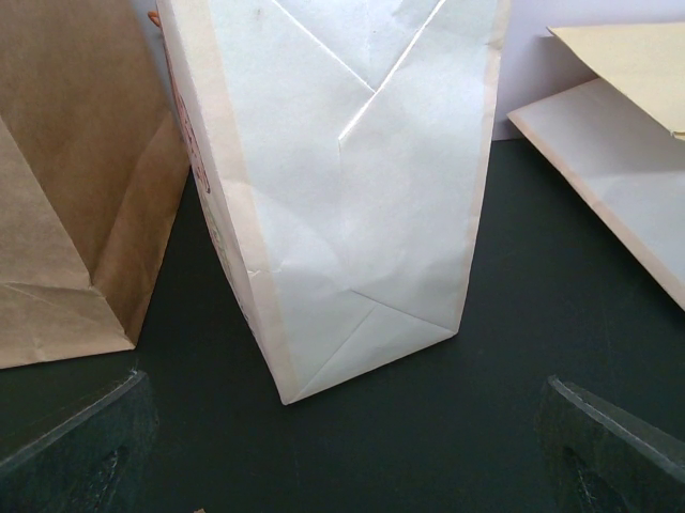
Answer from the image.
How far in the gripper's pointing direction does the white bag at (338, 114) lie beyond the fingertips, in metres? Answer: 0.075 metres
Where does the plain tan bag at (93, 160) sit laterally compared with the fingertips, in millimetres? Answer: left by 150 millimetres
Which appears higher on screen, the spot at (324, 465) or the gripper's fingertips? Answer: the gripper's fingertips
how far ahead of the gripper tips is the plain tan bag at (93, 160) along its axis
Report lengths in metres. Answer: 0.170 metres
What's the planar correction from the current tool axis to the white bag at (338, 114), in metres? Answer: left by 0.003 metres, then up by 0.054 metres
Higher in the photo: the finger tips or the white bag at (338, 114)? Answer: the white bag at (338, 114)
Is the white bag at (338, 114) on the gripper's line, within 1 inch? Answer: no
